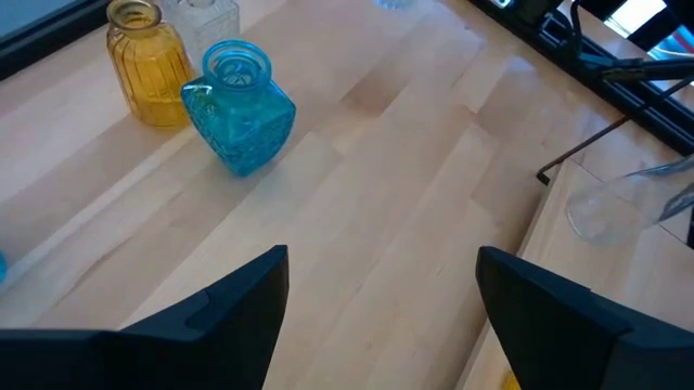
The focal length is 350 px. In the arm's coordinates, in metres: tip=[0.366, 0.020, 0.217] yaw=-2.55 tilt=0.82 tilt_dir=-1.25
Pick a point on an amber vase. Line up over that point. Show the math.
Amber vase: at (146, 65)
Spot straight below the gripper: (293, 325)
Offset right in the image ~ -0.140 m
Offset up in the image ~ 0.187 m
Image right, in the arm's axes = (cos(yaw), sin(yaw)) = (cos(-2.55), sin(-2.55)) = (-0.830, -0.558)
Image up, in the arm's axes = (-sin(yaw), cos(yaw)) = (0.558, -0.830)
Move = offset right * image right + offset up * image up = -0.140 * (-0.830, -0.558) + 0.187 * (0.558, -0.830) = (0.221, -0.077) m
New position = tip + move = (0.366, 0.020) + (0.221, -0.077) = (0.587, -0.057) m
Length of the move = sqrt(0.221**2 + (-0.077)**2) = 0.234 m
Lined up to begin with (within 0.02 m)? 0.234 >= 0.02, so no
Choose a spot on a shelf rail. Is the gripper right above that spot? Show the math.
Shelf rail: at (587, 141)
Spot straight below the gripper: (293, 325)
Offset right in the image ~ 0.300 m
Offset up in the image ~ 0.190 m
Image right, in the arm's axes = (cos(yaw), sin(yaw)) = (cos(-2.55), sin(-2.55)) = (-0.830, -0.558)
Image up, in the arm's axes = (-sin(yaw), cos(yaw)) = (0.558, -0.830)
Move = offset right * image right + offset up * image up = 0.300 * (-0.830, -0.558) + 0.190 * (0.558, -0.830) = (-0.143, -0.325) m
New position = tip + move = (0.366, 0.020) + (-0.143, -0.325) = (0.223, -0.305) m
Length of the move = sqrt((-0.143)**2 + (-0.325)**2) = 0.355 m
Lined up (within 0.02 m)? 0.355 >= 0.02, so no
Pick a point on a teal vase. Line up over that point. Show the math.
Teal vase: at (241, 108)
Spot straight below the gripper: (293, 325)
Offset right in the image ~ -0.061 m
Offset up in the image ~ 0.142 m
Image right, in the arm's axes = (cos(yaw), sin(yaw)) = (cos(-2.55), sin(-2.55)) = (-0.830, -0.558)
Image up, in the arm's axes = (-sin(yaw), cos(yaw)) = (0.558, -0.830)
Move = offset right * image right + offset up * image up = -0.061 * (-0.830, -0.558) + 0.142 * (0.558, -0.830) = (0.130, -0.084) m
New position = tip + move = (0.366, 0.020) + (0.130, -0.084) = (0.496, -0.064) m
Length of the move = sqrt(0.130**2 + (-0.084)**2) = 0.155 m
Lined up to begin with (within 0.02 m)? 0.155 >= 0.02, so no
